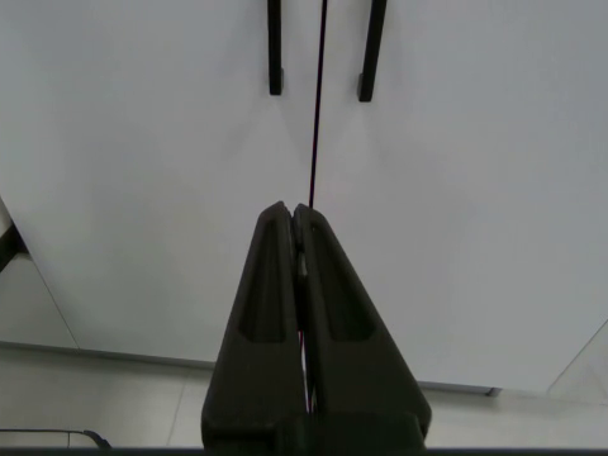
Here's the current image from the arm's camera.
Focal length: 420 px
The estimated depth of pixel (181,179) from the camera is 45.8 centimetres.
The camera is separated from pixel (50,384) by 71.4 centimetres.
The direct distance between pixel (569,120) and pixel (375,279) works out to 27.4 centimetres.
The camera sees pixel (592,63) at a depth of 38.3 centimetres.
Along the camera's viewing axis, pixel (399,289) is 57.4 centimetres out.
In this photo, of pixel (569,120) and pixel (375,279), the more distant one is pixel (375,279).
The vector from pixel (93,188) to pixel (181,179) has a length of 11.1 centimetres.
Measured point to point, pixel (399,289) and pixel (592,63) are 32.1 centimetres apart.
